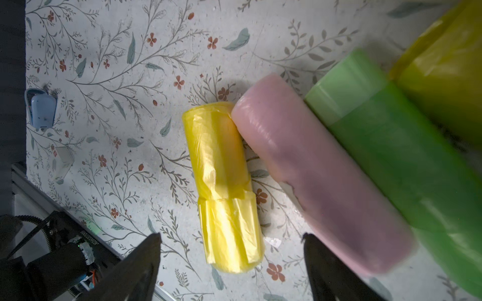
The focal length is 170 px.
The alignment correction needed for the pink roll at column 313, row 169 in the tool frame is 5.2 centimeters right and 2.6 centimeters up.
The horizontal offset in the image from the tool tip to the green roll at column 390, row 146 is 9.2 centimeters right.
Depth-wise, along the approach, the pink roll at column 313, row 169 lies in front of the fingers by 3.2 centimeters.
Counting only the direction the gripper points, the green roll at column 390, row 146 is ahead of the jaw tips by 2.8 centimeters.
